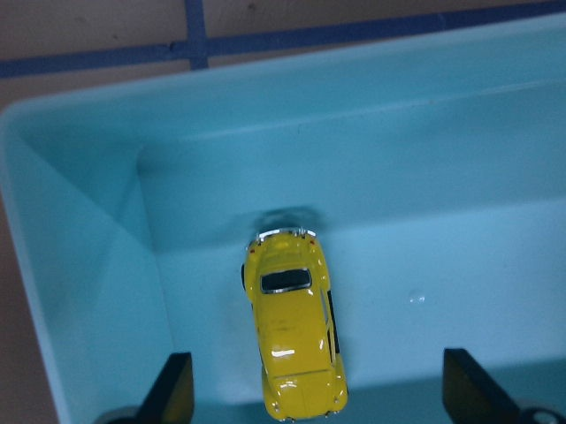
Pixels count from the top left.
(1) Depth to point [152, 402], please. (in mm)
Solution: Estimated at 112 mm.
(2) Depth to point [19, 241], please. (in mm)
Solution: Estimated at 138 mm.
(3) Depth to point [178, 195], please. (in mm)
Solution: Estimated at 233 mm.
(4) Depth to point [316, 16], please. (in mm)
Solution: Estimated at 222 mm.
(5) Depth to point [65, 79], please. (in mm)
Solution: Estimated at 230 mm.
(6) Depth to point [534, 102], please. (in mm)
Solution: Estimated at 222 mm.
